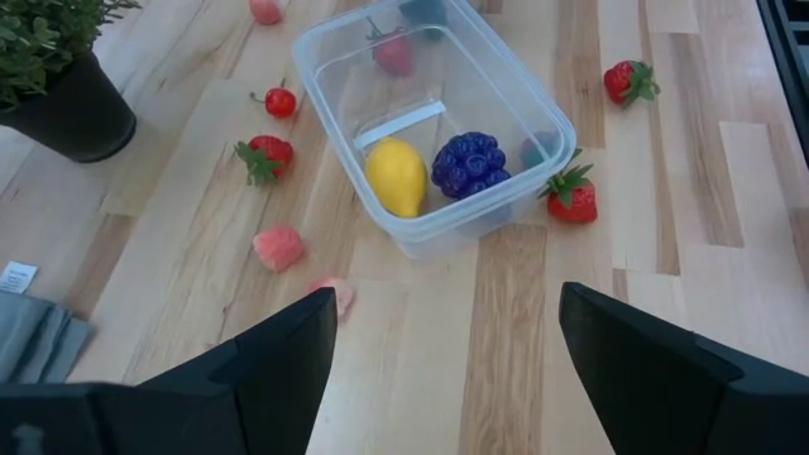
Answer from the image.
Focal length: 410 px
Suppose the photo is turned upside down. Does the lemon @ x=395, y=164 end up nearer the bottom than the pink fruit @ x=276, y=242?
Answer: yes
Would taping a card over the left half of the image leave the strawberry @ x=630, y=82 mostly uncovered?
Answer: yes
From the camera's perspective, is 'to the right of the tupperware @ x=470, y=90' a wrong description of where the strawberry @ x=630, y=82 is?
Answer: no
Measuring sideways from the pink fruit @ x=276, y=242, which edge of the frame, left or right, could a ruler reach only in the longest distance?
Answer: right
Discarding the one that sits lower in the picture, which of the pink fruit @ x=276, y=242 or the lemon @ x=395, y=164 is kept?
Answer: the lemon
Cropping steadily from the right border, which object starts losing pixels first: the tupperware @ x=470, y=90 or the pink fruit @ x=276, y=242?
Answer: the tupperware
